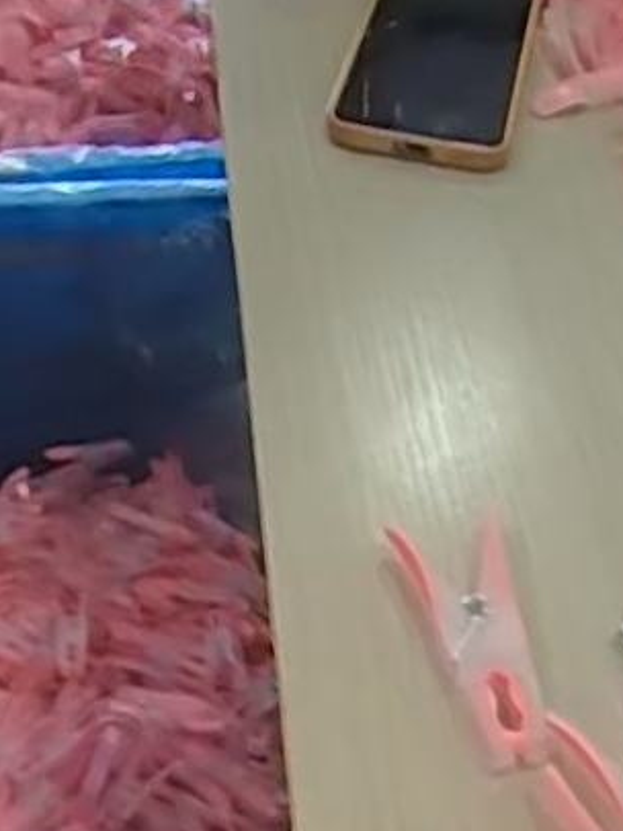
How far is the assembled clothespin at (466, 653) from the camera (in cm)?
35.0
